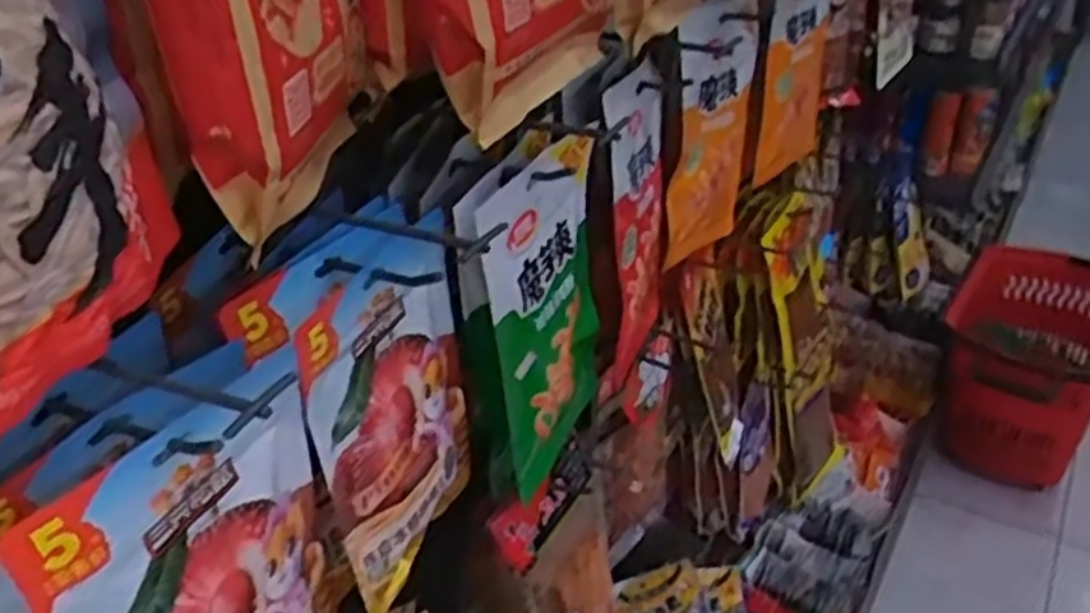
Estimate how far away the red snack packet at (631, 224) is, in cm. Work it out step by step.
Opposite edges: (631, 71), (635, 361)
Real size: about 23.9 cm
Size in pixels = sqrt((635 - 631)^2 + (361 - 71)^2) = 290 px
Focal length: about 940 px
Distance = focal length * real size / size in pixels = 940 * 23.9 / 290 = 77.5 cm
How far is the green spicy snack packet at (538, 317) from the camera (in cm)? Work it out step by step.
Opposite edges: (528, 163), (540, 485)
Real size: about 23.2 cm
Size in pixels = sqrt((540 - 528)^2 + (485 - 163)^2) = 322 px
Distance = focal length * real size / size in pixels = 940 * 23.2 / 322 = 67.7 cm
